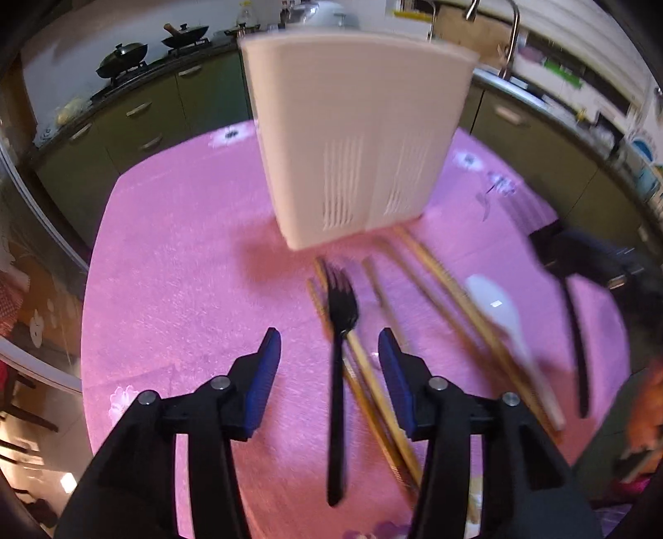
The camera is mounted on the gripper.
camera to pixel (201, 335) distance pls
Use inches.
6.5 in
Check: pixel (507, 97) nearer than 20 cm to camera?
No
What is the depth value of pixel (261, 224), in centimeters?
22.4 cm
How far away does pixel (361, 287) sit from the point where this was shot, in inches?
7.5 in
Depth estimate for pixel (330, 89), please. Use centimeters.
9.9 cm
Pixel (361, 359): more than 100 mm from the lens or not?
Yes
